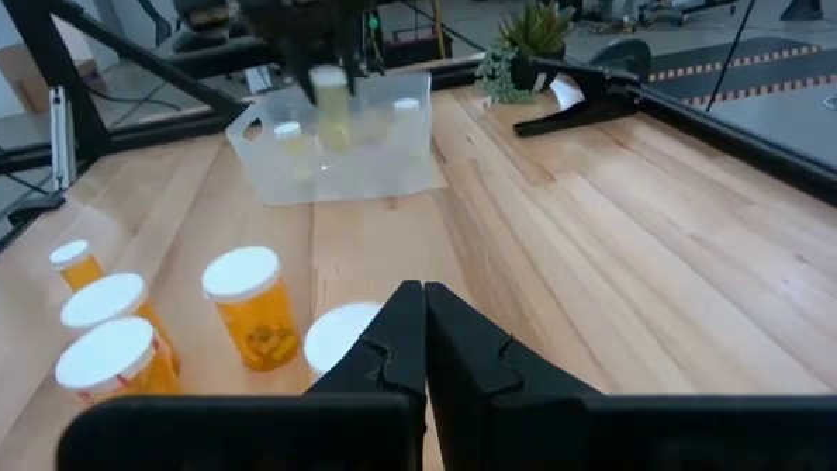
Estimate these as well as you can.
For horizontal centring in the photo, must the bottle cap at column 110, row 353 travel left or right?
Right.
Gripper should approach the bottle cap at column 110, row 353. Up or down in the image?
Down.
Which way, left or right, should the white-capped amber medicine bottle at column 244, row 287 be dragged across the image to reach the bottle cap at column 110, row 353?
Left.
